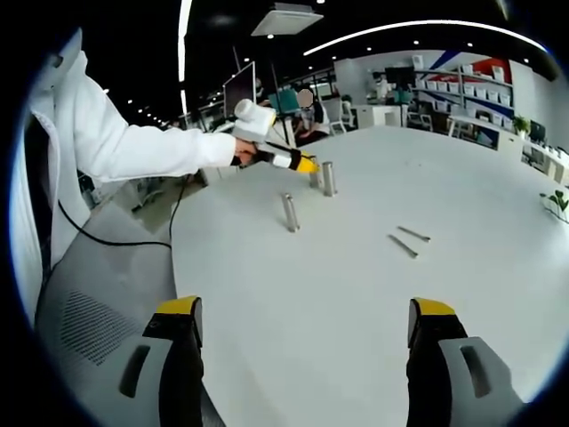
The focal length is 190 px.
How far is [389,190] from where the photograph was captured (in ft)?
1.09

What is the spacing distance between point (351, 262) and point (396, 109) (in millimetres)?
4117

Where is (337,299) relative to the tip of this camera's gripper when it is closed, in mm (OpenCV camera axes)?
(39, 23, 53)

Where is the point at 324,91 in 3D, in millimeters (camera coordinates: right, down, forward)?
(862, -3716, 4601)

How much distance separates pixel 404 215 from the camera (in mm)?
263

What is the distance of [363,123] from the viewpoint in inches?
121.13

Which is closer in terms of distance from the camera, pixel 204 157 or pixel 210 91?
pixel 204 157

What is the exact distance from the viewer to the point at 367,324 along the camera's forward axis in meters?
0.15

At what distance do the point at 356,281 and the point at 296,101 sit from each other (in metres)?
2.00

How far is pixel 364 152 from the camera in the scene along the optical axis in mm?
551

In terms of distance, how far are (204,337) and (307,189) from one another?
0.34 meters

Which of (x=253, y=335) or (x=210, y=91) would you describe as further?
(x=210, y=91)

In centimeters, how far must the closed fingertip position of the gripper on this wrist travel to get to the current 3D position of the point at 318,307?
6.2

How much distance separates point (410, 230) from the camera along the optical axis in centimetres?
23.3

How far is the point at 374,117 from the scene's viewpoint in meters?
2.85

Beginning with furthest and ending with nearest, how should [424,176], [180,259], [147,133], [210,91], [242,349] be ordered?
[210,91], [424,176], [180,259], [147,133], [242,349]

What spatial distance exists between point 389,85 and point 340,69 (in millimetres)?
2084

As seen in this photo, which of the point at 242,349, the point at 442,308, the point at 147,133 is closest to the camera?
the point at 442,308

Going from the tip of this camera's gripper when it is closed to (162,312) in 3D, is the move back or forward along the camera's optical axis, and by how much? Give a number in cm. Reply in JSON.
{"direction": "back", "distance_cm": 5.3}

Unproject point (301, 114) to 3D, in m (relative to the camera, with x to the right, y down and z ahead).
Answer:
(0.087, -1.451, 2.370)

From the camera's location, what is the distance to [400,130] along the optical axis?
81.7 cm

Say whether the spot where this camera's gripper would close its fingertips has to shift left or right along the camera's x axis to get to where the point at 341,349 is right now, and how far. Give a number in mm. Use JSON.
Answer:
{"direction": "right", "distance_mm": 37}

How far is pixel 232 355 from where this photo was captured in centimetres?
14.0

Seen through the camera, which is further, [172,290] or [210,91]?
[210,91]

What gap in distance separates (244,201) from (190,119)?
497.8 cm

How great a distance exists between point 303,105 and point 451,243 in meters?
2.25

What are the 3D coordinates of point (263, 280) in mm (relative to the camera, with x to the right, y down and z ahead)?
(-39, 77, 219)
